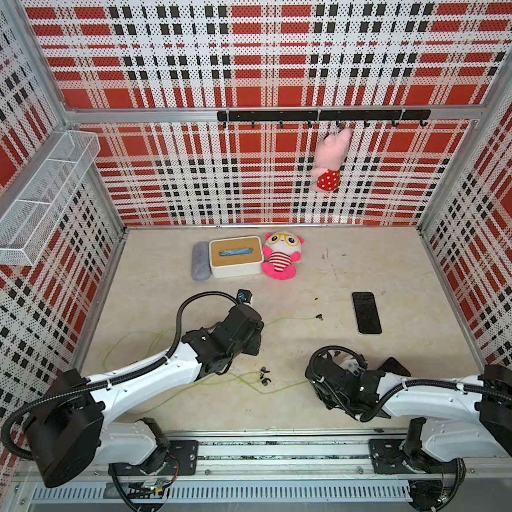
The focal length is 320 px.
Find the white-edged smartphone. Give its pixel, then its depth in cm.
(361, 300), 99.4 cm
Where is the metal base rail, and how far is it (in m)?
(198, 468), 0.737 m
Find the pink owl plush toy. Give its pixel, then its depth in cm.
(283, 249), 108.1 cm
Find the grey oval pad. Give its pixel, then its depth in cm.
(201, 270), 107.0 cm
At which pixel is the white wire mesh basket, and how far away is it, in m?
(19, 240), 0.693 m
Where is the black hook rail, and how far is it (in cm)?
(250, 116), 90.1 cm
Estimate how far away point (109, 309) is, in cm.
102.2
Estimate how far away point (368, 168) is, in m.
1.10
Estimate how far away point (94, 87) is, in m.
0.87
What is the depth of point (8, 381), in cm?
72.5
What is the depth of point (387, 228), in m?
1.25
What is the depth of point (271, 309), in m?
1.02
